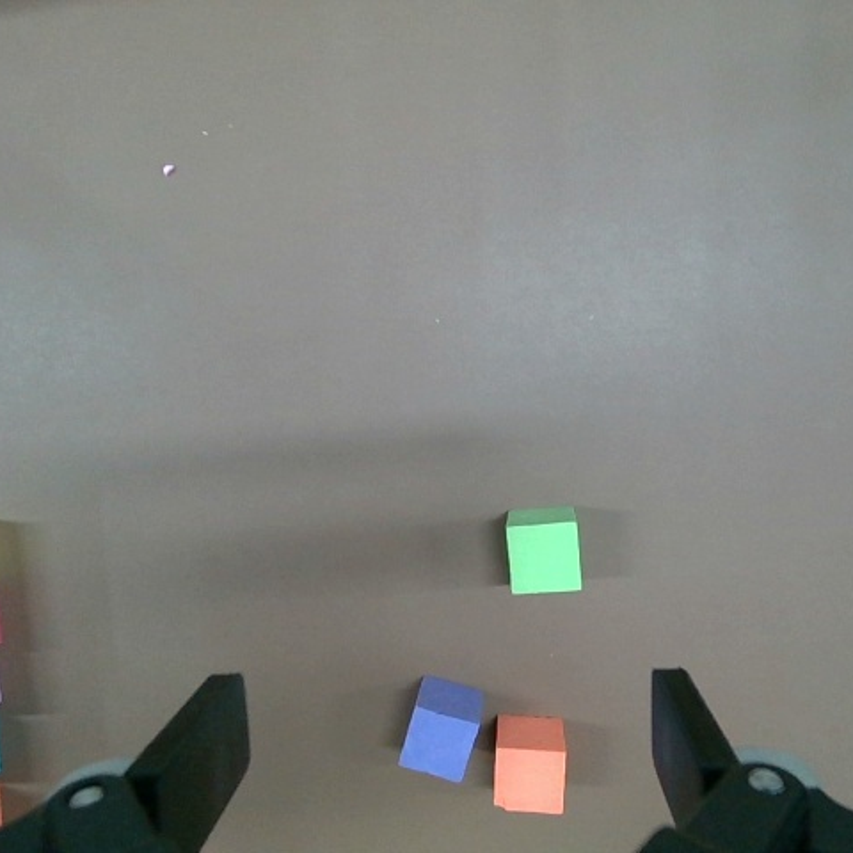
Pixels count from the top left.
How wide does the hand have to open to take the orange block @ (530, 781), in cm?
That'd be about 6.0 centimetres.
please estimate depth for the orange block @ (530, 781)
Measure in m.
Roughly 0.607 metres.
